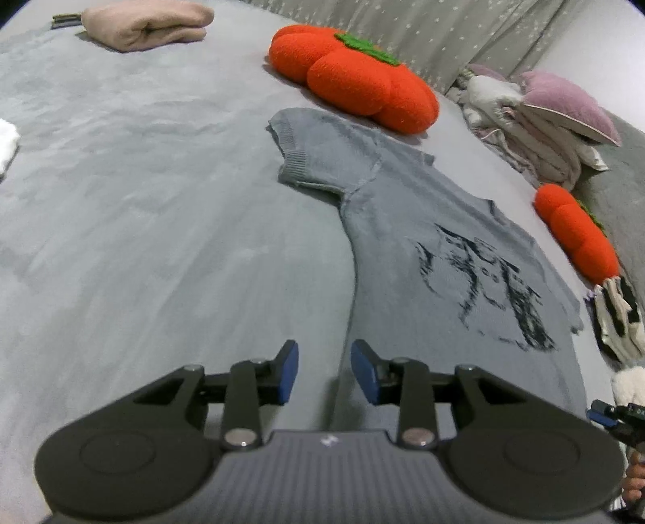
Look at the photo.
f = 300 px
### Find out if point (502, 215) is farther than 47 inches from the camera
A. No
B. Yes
A.

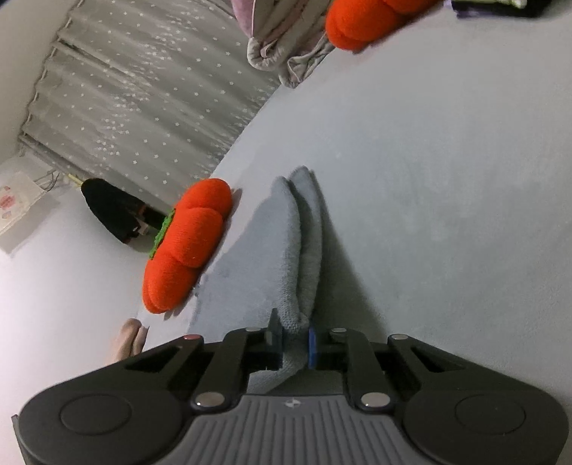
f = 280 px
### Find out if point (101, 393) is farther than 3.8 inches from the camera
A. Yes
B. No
B.

